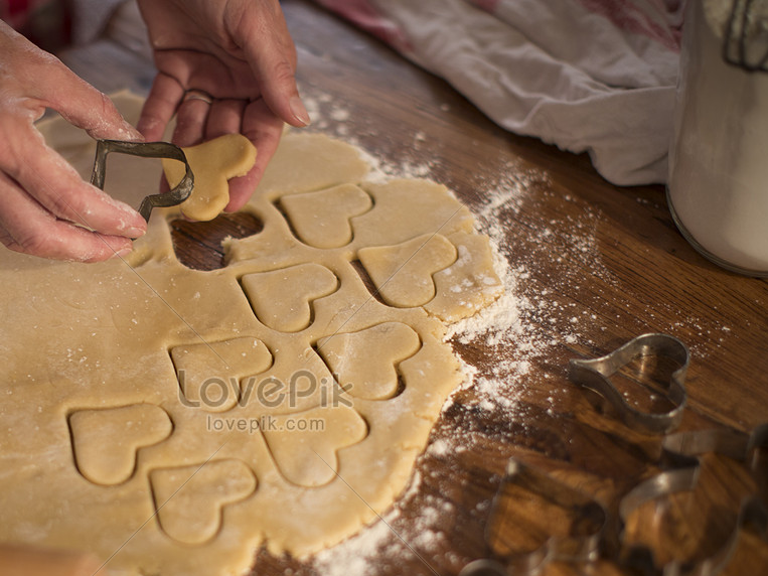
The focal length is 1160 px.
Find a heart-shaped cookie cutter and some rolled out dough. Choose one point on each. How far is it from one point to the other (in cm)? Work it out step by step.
Heart-shaped cookie cutter: pixel (623, 356), depth ≈ 53.5 cm
Rolled out dough: pixel (156, 361), depth ≈ 53.6 cm
Gap across the image ≈ 21.6 cm
Depth gap = 53.6 - 53.5 = 0.1 cm
Total distance = √(gap across the image² + depth gap²) = √(21.6² + 0.1²) = 21.6 cm
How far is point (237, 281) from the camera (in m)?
0.574
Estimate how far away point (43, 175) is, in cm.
50.5
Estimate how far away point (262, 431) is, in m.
0.507
